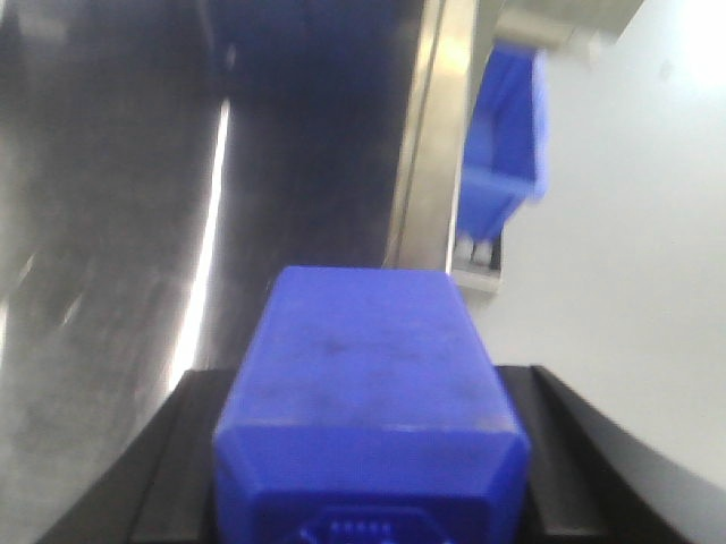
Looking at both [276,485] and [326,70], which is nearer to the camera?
[276,485]

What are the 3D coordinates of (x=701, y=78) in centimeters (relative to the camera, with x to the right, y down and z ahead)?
(86.3, -44.3, 144.9)

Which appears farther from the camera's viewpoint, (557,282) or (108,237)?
(557,282)

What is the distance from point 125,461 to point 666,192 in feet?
4.49

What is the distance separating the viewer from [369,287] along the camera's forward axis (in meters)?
0.12

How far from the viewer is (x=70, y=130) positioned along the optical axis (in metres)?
0.35

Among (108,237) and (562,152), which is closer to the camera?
(108,237)

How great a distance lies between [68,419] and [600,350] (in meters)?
1.04

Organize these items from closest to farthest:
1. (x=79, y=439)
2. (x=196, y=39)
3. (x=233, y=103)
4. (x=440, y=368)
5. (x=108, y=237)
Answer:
(x=440, y=368), (x=79, y=439), (x=108, y=237), (x=233, y=103), (x=196, y=39)

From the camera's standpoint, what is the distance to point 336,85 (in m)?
0.38

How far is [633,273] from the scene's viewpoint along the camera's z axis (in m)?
1.18

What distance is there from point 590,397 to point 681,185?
546 millimetres

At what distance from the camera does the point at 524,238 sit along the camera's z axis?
1247 mm

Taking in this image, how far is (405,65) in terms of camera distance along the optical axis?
0.39 metres

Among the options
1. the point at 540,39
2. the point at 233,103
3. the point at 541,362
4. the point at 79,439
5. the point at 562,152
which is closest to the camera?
the point at 79,439

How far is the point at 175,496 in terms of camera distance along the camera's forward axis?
0.08 metres

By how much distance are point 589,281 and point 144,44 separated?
101.8cm

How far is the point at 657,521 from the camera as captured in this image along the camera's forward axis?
6.1 cm

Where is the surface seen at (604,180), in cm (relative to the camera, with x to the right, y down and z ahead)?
(53.7, -16.0, 126.1)

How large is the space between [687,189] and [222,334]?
1.26 m

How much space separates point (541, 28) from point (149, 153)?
382 mm

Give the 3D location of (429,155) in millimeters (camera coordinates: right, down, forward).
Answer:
(42, -61, 351)

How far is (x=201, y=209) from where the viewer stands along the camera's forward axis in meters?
0.32
